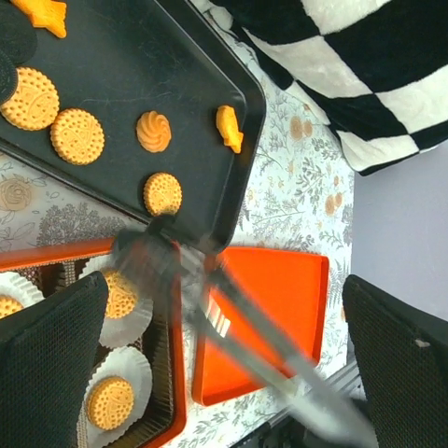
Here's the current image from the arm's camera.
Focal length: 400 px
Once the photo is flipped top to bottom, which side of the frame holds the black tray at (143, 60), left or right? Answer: left
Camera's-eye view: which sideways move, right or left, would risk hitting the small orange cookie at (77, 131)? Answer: left
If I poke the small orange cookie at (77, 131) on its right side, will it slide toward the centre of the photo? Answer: no
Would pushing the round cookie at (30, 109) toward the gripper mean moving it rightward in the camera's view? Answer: yes
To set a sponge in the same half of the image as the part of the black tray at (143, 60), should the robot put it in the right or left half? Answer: left
